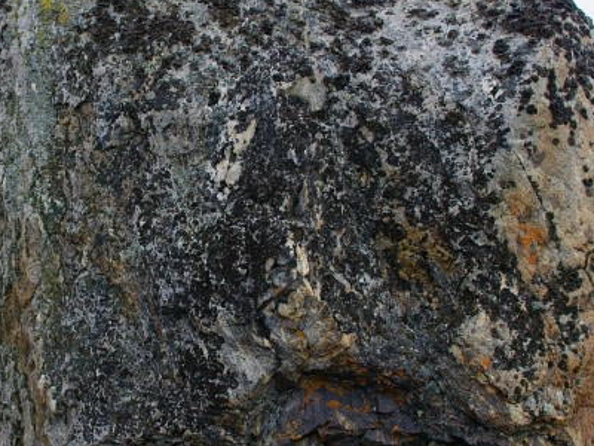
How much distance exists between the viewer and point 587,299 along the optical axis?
734 cm

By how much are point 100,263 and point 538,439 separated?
402cm

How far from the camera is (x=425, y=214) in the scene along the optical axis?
7.41m

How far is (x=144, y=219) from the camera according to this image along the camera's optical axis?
760 centimetres

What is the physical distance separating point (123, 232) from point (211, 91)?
1.52m

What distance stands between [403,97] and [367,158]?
62 cm

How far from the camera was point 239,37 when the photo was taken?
7870mm

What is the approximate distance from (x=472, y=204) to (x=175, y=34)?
309 cm

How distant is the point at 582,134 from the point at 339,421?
3140 mm

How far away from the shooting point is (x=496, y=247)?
7.25m

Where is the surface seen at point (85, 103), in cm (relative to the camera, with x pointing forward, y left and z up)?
(787, 201, 115)

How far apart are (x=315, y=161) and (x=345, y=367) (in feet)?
5.88

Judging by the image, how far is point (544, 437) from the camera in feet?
23.9

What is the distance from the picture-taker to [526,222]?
726 cm

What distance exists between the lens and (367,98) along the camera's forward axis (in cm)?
766

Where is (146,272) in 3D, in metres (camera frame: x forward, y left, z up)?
(7.54, 1.36, -0.45)

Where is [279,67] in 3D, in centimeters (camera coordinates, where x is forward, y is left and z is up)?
(772, 16, 141)

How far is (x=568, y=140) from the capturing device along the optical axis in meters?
7.38
